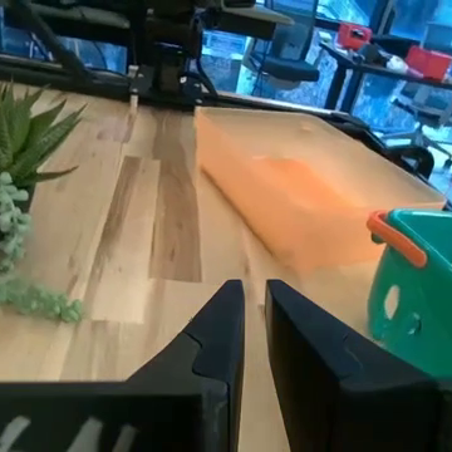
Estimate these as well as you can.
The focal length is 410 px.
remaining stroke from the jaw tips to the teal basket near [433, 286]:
0.105 m
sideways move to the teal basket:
right 0.110 m
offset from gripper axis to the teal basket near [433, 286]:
right 0.110 m, down 0.057 m
